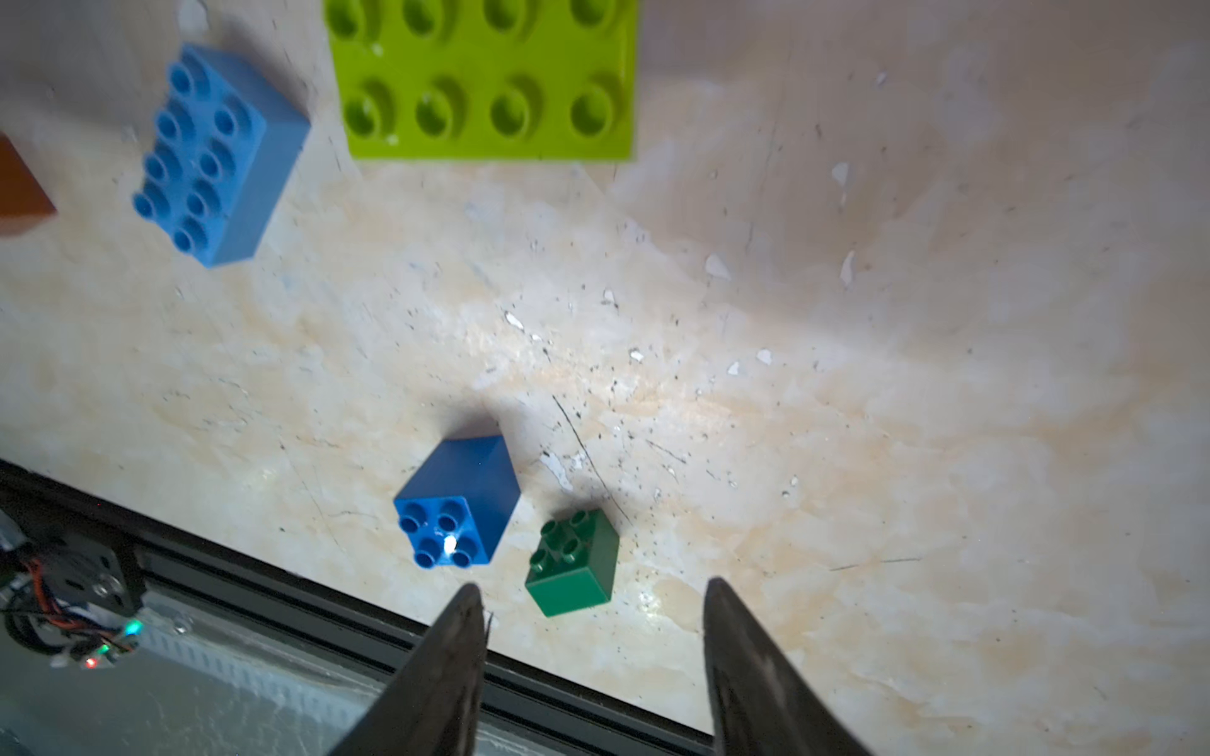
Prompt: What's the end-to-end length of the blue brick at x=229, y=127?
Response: 65 millimeters.

